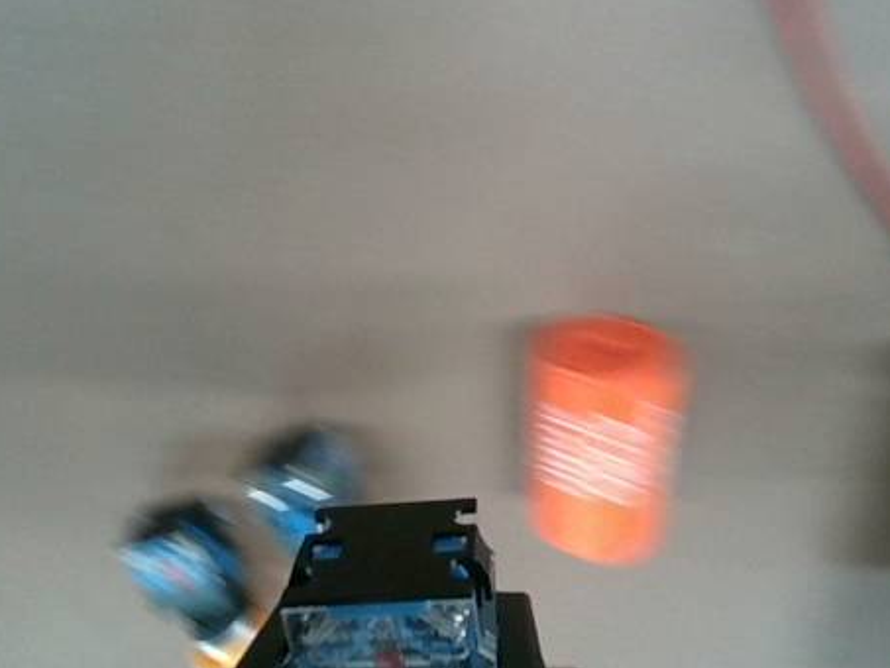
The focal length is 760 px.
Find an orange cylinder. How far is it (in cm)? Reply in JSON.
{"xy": [610, 378], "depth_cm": 25.5}
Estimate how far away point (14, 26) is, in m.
0.230
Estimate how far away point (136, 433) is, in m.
0.303
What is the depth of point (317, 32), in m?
0.228
